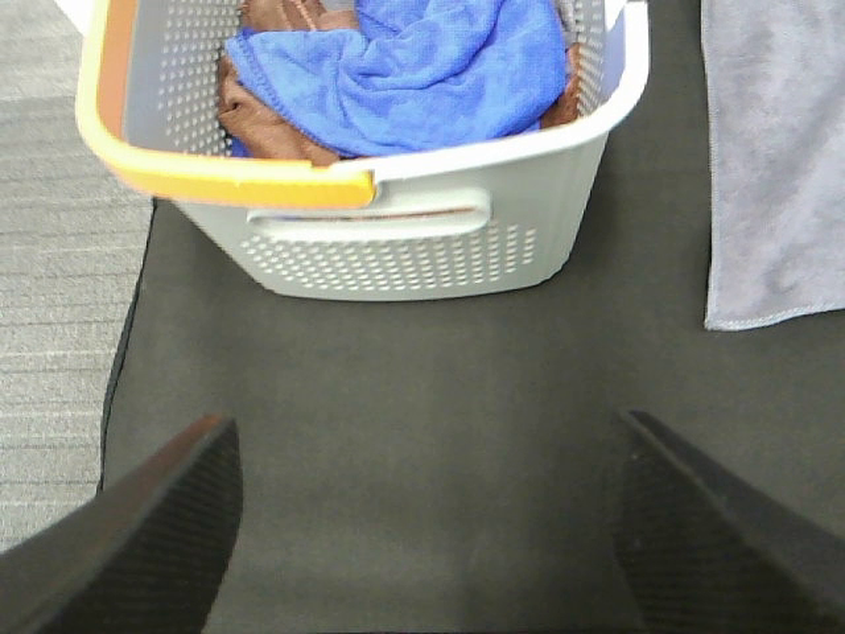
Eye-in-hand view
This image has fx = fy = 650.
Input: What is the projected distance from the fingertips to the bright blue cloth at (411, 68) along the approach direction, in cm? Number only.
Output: 36.0
